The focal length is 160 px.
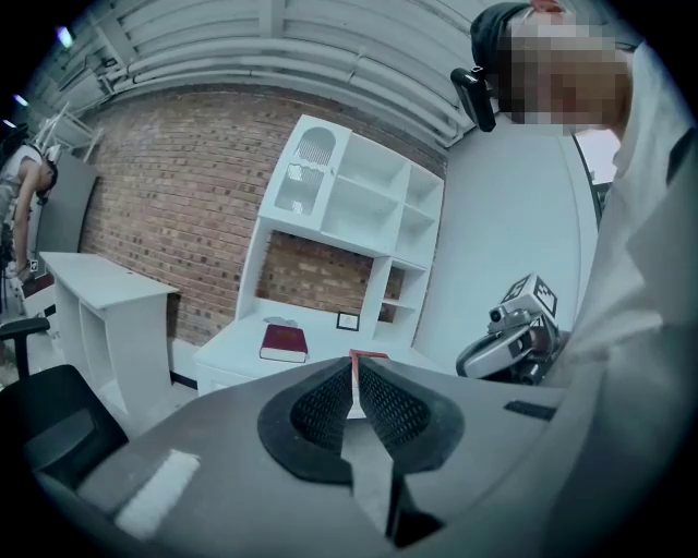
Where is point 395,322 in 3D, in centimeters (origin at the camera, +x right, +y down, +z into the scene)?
(31.7, 32.2, 112.6)

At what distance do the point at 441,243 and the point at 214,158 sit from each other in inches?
73.66

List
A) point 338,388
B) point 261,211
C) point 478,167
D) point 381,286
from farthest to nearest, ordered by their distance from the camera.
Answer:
point 478,167 > point 381,286 > point 261,211 > point 338,388

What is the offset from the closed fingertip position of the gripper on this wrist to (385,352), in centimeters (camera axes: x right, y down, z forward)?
(17.1, 33.5, 68.3)

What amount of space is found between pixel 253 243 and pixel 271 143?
82.9 centimetres

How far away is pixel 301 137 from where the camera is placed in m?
0.687

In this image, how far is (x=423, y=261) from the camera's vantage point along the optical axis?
100.3 centimetres

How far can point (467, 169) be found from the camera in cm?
111.2

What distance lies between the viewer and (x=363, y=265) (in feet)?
3.817

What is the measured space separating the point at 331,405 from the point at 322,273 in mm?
1028

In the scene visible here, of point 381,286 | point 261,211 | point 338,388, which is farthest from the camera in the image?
point 381,286

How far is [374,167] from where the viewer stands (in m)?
1.007

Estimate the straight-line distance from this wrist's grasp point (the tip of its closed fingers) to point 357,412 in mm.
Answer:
591

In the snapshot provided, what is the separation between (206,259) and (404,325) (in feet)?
4.439

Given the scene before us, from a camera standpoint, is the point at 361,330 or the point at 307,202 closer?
the point at 307,202

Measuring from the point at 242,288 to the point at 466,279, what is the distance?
4.410 ft

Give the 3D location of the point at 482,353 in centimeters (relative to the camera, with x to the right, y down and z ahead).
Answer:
(15.1, 8.8, 15.0)

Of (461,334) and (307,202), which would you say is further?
(461,334)

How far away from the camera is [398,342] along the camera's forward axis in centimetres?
98.4

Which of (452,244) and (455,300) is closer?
(455,300)

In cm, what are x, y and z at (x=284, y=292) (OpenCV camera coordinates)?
(-42.6, 10.4, 102.3)

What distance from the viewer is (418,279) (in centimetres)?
101.7

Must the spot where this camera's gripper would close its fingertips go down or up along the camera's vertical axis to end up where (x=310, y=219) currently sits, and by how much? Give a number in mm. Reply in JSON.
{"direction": "up", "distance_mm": 318}

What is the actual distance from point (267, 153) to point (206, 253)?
31.02 inches

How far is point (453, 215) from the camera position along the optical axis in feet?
4.027

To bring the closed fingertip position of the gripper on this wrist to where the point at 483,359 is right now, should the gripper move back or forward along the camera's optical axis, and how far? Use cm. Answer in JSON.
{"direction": "forward", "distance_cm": 3.4}

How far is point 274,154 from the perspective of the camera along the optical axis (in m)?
0.931
